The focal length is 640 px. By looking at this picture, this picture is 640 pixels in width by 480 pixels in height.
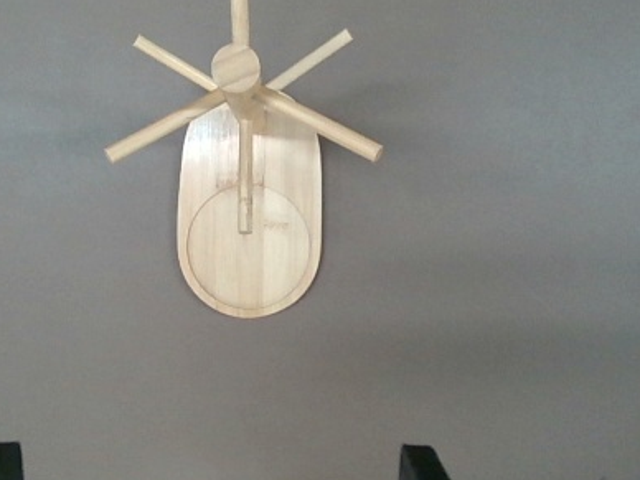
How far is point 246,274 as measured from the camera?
2.006ft

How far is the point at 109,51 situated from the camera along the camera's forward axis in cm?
59.1

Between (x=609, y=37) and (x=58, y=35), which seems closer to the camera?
(x=58, y=35)

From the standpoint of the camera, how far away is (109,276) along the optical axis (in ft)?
2.00

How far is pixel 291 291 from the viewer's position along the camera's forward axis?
61.6 centimetres

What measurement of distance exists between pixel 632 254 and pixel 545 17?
24.2 cm

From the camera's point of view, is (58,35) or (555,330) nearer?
(58,35)

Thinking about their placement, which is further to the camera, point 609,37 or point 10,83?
point 609,37

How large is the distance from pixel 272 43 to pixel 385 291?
26.0 cm

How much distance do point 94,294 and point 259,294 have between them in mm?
163

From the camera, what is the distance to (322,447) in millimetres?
642

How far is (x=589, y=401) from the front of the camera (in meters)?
0.66

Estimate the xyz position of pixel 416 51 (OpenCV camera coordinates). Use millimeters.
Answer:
(89, -177, 615)

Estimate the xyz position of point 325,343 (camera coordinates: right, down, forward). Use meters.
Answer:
(0.004, 0.102, 0.632)

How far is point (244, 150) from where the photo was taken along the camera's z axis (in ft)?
1.79

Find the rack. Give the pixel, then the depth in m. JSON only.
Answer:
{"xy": [249, 226], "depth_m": 0.603}

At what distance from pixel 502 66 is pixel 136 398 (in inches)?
18.84

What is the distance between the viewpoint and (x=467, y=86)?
2.040 ft
